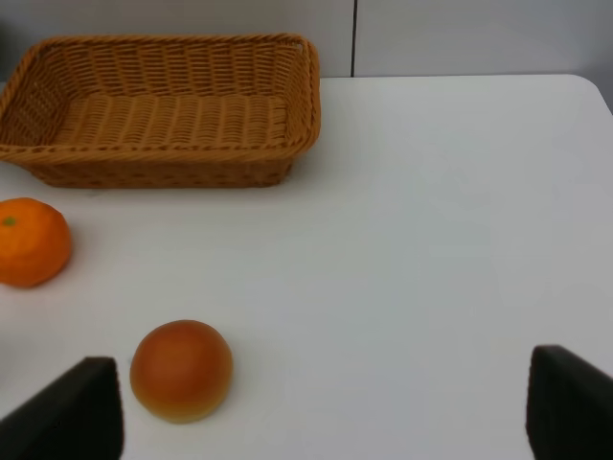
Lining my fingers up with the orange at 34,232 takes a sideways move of 21.3 centimetres left.
